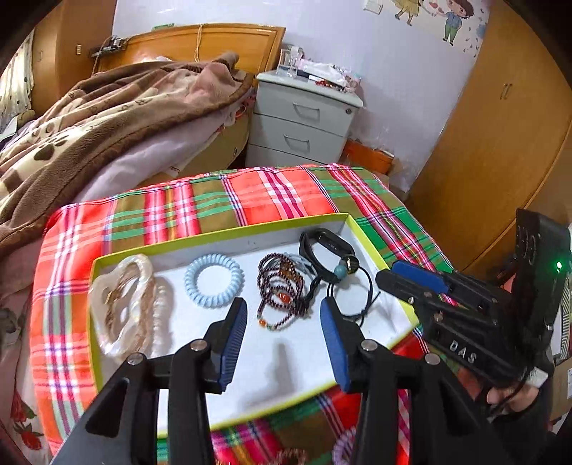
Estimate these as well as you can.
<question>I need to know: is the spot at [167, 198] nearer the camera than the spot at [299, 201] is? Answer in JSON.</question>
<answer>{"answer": true}</answer>
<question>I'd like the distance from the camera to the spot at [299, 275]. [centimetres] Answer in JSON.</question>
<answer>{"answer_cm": 21.2}</answer>
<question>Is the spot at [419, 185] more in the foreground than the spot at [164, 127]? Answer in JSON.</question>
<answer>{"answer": false}</answer>
